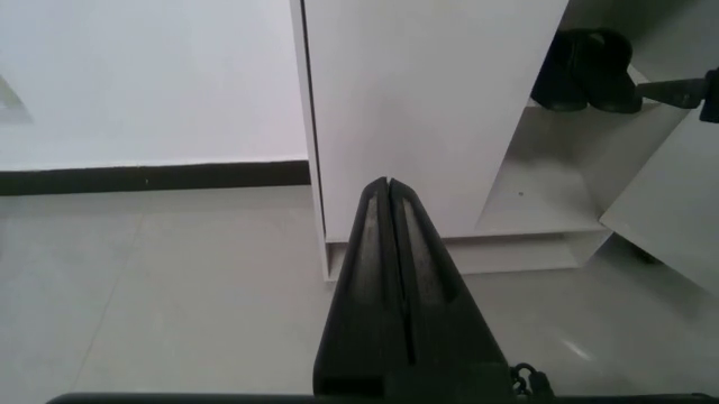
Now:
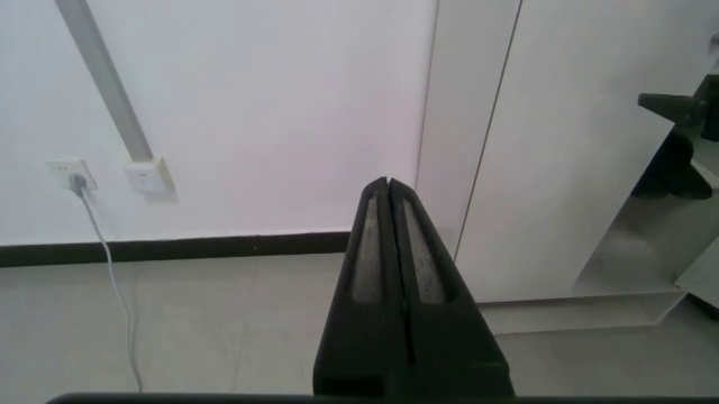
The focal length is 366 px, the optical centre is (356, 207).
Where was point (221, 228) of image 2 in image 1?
[96, 156]
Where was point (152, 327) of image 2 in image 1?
[14, 267]
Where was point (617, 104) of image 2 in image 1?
out of view
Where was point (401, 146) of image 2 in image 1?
[288, 50]
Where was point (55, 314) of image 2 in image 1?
out of view
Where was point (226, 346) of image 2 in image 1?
[94, 289]
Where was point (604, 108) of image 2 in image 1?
out of view
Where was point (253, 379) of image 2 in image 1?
[117, 326]
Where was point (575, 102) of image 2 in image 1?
out of view
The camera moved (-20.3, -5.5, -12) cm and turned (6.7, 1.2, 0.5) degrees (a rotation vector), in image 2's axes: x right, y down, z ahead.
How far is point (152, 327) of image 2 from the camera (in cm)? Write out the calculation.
Same point in image 1: (14, 267)
Lens distortion: small
Corrected for the turn = (14, 267) rotated by (-6.7, -1.2, -0.5) degrees = (-10, 317)
Disparity in x = -10 - 152 = -162 px
Pixels from centre = -10 - 356 = -366 px
Depth = (focal length * move right - pixels from centre * move ahead) / disparity = (366 * (-20.3) - (-366) * (-12)) / (-162) = (-7429.8 - 4392) / (-162) = -11821.8 / (-162) = 73.0 cm
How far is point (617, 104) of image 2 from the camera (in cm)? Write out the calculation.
Same point in image 1: out of view, so can't triangulate
Estimated depth: about 40.2 cm
